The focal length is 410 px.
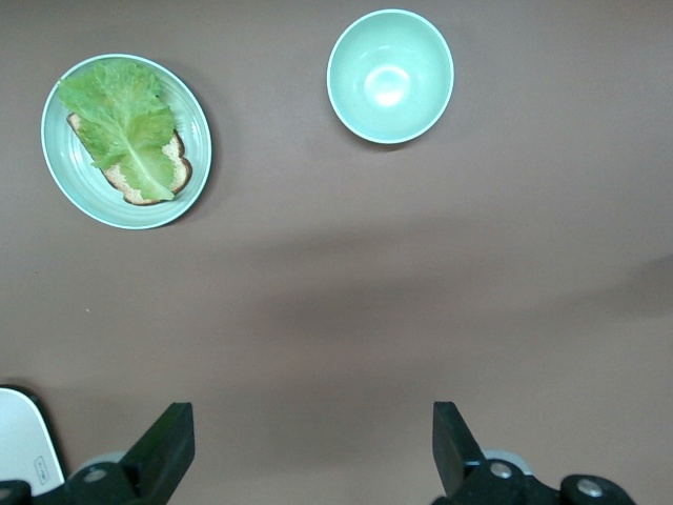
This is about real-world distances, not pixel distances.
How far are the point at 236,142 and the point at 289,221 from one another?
0.382 feet

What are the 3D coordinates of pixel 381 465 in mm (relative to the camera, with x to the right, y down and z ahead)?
(60, 304, 592)

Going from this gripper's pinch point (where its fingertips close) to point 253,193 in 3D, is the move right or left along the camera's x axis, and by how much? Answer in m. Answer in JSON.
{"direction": "left", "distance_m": 0.098}

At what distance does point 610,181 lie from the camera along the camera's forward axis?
1.651ft

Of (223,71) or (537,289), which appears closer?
(223,71)

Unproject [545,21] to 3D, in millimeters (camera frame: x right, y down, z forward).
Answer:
(237, -272, 466)

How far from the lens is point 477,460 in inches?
4.44

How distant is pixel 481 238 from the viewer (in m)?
0.520

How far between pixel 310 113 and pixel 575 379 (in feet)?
1.651

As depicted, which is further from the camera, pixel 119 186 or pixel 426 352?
pixel 426 352

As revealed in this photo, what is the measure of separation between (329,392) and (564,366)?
325 mm

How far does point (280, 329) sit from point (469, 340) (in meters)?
0.256

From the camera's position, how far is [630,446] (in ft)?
1.905

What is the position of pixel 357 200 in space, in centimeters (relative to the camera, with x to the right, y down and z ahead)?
(2.1, -7.1, 51.2)

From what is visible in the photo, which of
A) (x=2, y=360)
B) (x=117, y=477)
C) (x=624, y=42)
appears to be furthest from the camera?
(x=2, y=360)

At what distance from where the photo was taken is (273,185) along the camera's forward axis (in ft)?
1.672

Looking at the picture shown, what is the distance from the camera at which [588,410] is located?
0.570 meters

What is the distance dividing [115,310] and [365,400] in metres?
0.363

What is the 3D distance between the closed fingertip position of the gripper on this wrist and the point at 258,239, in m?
0.381

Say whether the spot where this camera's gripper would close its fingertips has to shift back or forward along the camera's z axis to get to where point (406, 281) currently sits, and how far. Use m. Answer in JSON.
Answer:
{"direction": "forward", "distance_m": 0.369}

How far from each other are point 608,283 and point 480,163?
0.774 ft

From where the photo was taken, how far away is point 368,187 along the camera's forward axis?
0.509 metres

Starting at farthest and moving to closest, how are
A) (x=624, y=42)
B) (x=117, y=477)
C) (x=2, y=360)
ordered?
(x=2, y=360) > (x=624, y=42) > (x=117, y=477)

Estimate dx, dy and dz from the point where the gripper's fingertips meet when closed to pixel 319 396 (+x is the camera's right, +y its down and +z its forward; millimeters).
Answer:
(-19, 132, 405)

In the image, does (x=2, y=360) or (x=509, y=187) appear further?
(x=2, y=360)

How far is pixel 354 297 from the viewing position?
0.538 metres

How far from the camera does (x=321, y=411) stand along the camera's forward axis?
22.63 inches
